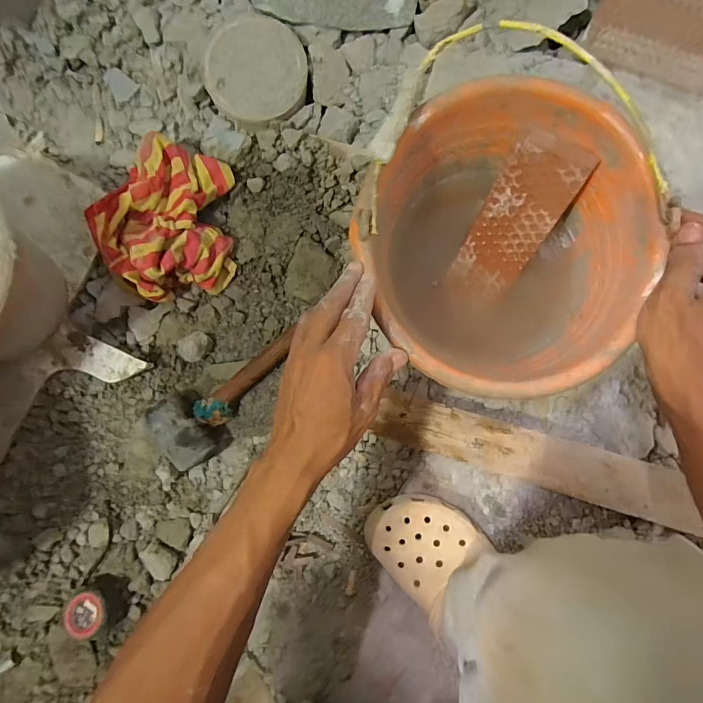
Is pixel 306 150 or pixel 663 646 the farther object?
pixel 306 150

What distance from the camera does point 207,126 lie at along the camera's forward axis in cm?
62.0

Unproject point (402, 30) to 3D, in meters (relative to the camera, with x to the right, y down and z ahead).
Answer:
(0.078, -0.495, 0.625)

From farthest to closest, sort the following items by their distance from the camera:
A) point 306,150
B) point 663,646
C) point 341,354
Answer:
point 306,150
point 341,354
point 663,646

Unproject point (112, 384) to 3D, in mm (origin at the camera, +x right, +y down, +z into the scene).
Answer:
(-327, 45, 555)

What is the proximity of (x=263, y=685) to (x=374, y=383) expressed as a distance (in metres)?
0.464

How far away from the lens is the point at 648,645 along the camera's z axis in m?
0.105

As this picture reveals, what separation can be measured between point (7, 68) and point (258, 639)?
0.858 m

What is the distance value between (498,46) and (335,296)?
1.725 feet

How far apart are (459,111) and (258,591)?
1.427ft

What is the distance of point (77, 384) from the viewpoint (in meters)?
0.554

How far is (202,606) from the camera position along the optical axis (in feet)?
0.824

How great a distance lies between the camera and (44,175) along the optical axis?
0.566 m

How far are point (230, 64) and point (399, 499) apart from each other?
653 millimetres

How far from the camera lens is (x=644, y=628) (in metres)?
0.109

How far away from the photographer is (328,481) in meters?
0.552

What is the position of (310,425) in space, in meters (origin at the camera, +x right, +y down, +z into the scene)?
(-0.030, 0.053, 0.292)

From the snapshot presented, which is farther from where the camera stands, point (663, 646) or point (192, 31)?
point (192, 31)

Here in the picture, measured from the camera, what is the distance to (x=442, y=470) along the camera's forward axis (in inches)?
20.92

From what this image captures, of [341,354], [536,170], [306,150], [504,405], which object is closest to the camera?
[341,354]

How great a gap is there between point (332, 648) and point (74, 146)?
30.77 inches

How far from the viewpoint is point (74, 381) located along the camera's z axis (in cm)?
55.3

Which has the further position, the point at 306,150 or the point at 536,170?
the point at 306,150
